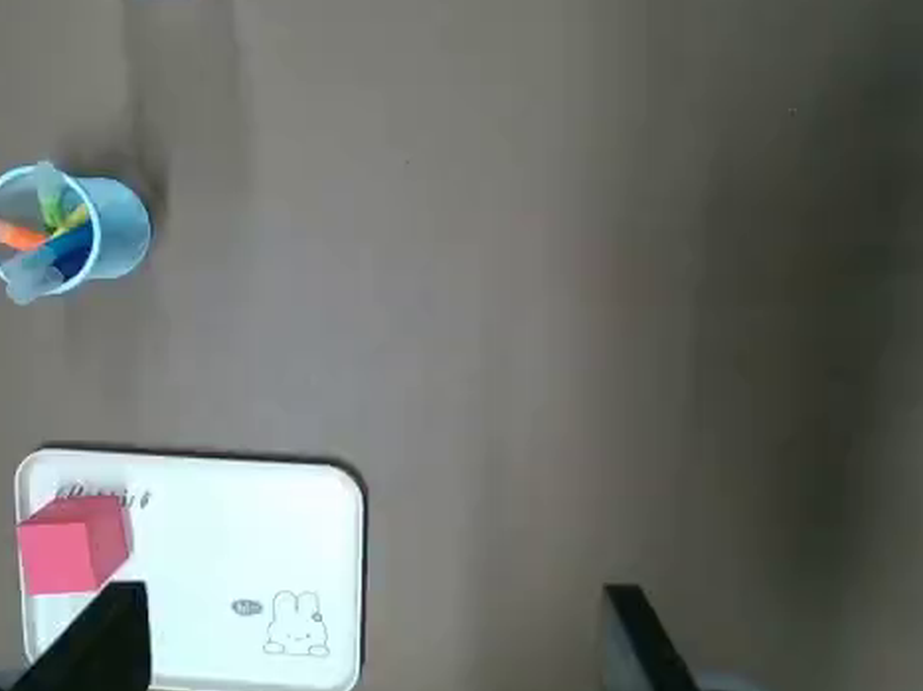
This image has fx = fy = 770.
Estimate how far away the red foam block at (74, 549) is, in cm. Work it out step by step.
Actual size ≈ 7.6 cm
Opposite edges: (67, 501), (80, 591)
Size in pixels = √((80 - 67)² + (591 - 501)²) = 91 px
Depth = focal length · actual size / size in pixels = 770 · 7.6 / 91 = 64.3 cm
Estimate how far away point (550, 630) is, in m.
0.67
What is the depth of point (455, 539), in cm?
65.8
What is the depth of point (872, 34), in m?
0.57
